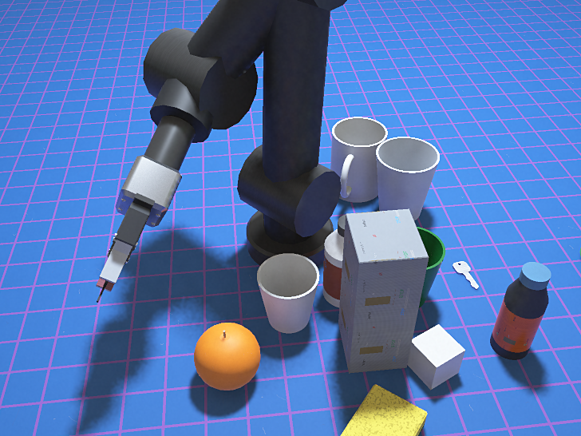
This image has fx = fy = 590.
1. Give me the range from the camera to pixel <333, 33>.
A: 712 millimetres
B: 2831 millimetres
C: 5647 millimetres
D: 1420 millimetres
D
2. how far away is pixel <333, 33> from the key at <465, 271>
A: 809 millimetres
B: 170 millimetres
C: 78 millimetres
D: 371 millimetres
A
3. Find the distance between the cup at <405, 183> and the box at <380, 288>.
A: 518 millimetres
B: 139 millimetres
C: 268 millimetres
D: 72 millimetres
C
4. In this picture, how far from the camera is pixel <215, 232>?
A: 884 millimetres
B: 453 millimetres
A
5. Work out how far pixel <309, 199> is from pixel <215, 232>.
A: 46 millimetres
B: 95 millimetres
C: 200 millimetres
C
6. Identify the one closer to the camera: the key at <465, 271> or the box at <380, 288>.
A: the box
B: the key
A
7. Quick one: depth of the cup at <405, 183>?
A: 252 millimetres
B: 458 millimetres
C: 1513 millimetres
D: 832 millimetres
D
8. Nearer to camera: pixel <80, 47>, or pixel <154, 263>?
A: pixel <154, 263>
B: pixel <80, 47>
A
